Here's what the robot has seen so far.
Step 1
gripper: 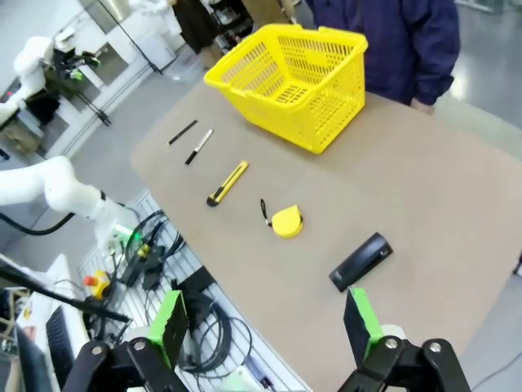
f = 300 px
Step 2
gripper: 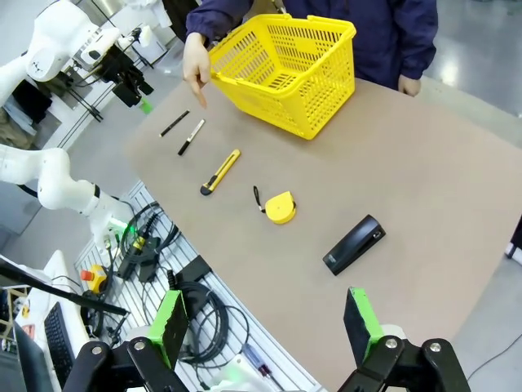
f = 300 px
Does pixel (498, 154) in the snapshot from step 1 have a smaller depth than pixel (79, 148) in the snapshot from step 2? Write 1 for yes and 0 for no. 1
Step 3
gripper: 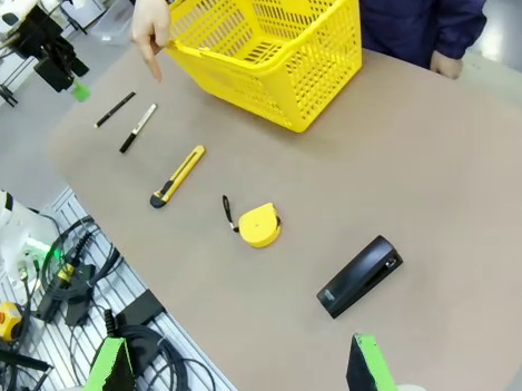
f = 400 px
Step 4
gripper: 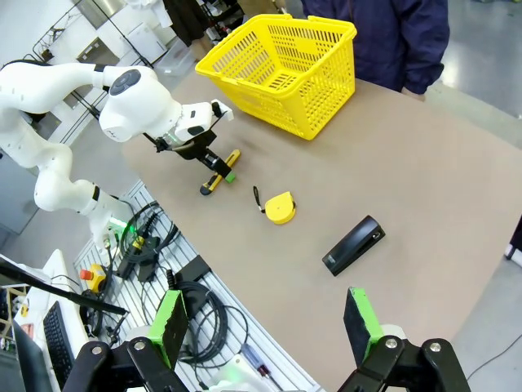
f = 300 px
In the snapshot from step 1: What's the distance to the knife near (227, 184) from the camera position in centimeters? 73.4
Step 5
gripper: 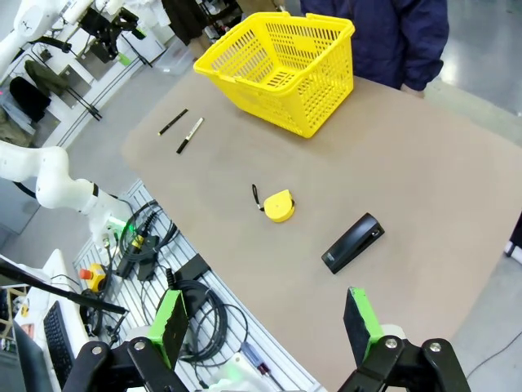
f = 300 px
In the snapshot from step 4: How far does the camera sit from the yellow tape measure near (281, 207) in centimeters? 59.1
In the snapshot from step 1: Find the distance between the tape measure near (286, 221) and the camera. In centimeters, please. 58.7
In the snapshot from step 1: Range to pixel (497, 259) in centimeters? 38.4
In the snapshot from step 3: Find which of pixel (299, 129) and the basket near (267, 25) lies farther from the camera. basket near (267, 25)
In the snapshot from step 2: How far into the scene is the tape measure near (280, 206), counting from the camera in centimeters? 59.6
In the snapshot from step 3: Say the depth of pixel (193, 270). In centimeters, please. 62.2
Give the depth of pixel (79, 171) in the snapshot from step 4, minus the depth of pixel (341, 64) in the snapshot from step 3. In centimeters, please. 243.5
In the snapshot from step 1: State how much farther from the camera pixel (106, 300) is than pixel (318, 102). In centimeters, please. 36.7
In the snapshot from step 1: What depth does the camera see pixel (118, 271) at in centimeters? 94.5
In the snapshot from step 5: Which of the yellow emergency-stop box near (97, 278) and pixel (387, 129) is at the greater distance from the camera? yellow emergency-stop box near (97, 278)
